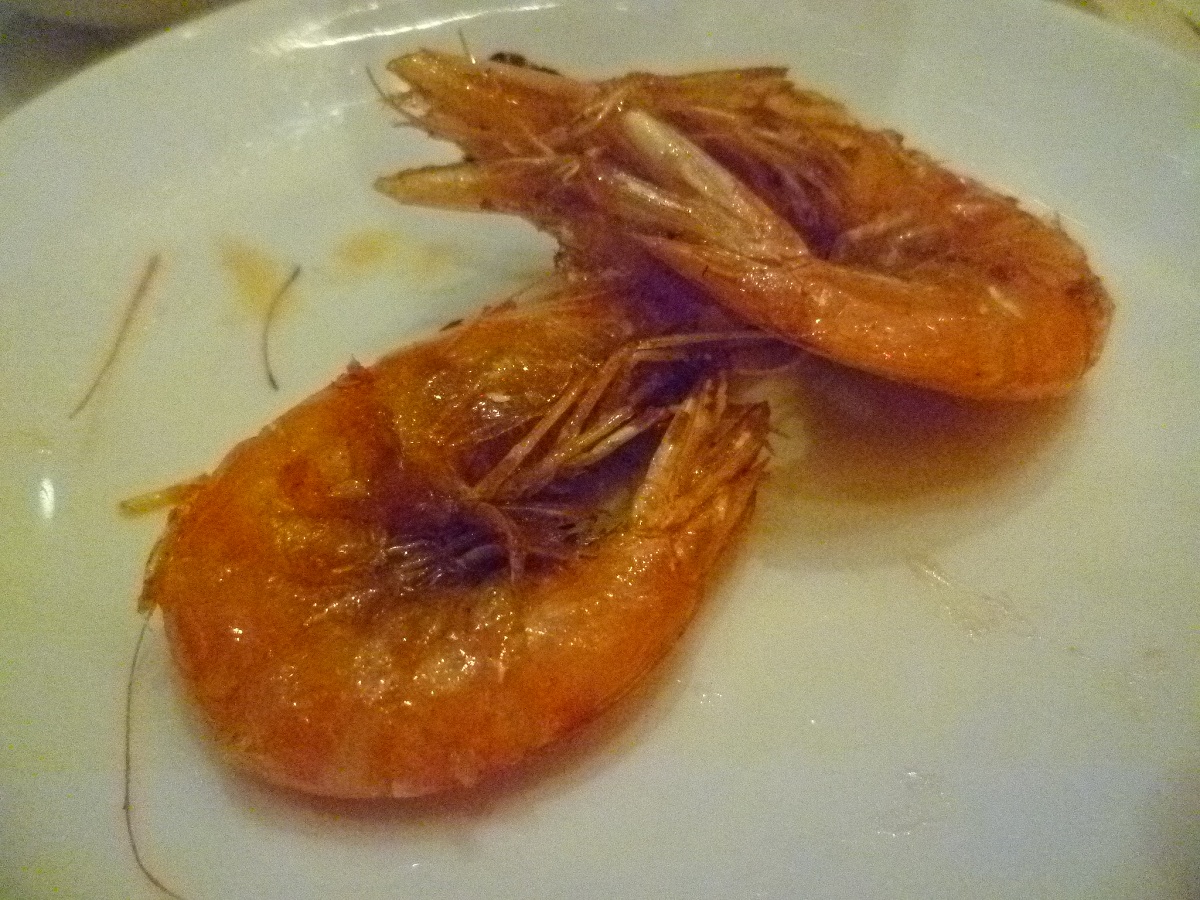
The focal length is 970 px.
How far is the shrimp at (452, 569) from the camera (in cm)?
14.6
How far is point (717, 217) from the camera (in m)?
0.157
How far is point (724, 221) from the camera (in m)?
0.157
